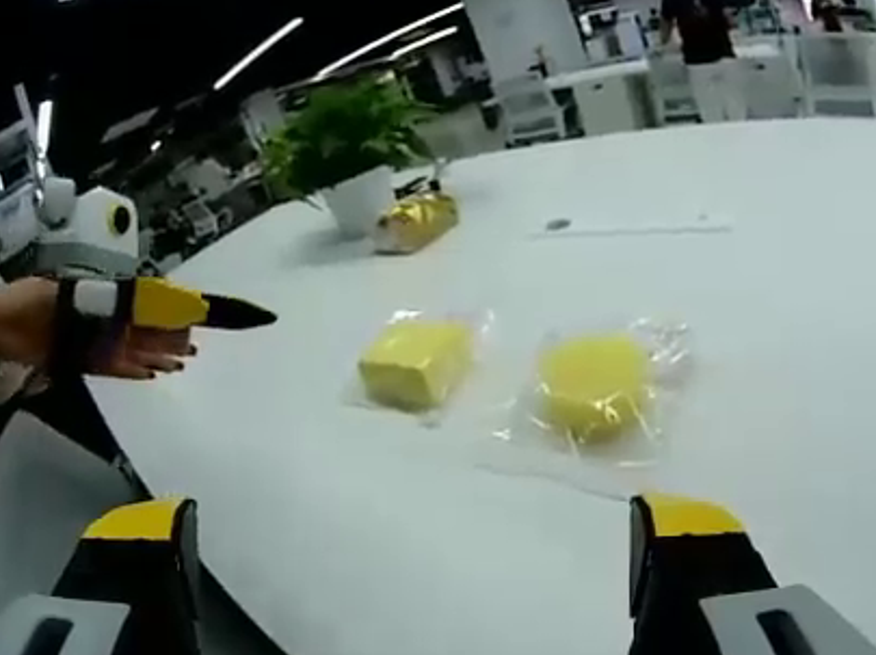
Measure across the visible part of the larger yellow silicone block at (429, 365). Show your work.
Physical size ≈ 10.0 cm
Opposite edges: (360, 365), (470, 365)
Apparent size = 470 − 360 = 110 px
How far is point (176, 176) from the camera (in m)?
5.138
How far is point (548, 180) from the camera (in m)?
0.851
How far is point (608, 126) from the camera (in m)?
2.824
